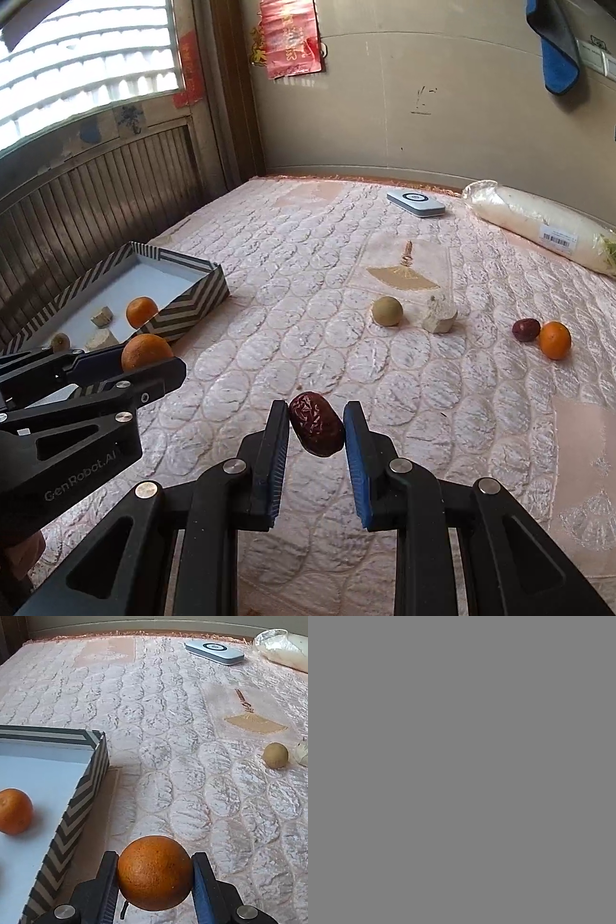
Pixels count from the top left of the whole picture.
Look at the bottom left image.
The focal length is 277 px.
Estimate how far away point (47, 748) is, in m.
0.234
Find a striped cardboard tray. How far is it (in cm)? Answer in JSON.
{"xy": [72, 817], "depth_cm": 16.9}
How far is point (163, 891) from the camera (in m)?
0.100
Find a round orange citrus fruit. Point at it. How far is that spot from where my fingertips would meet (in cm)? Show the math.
Where the fingertips would meet: at (152, 867), depth ≈ 13.1 cm
Round orange citrus fruit: at (155, 873), depth ≈ 10.0 cm
Ahead = object depth − fingertip depth = 10.0 − 13.1 = -3.1 cm
Right of the fingertips ≈ 0.1 cm
Down from the fingertips ≈ -0.6 cm
Distance = √(ahead² + right² + down²) = √((-3.1)² + 0.1² + (-0.6)²) = 3.2 cm
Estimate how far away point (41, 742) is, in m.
0.230
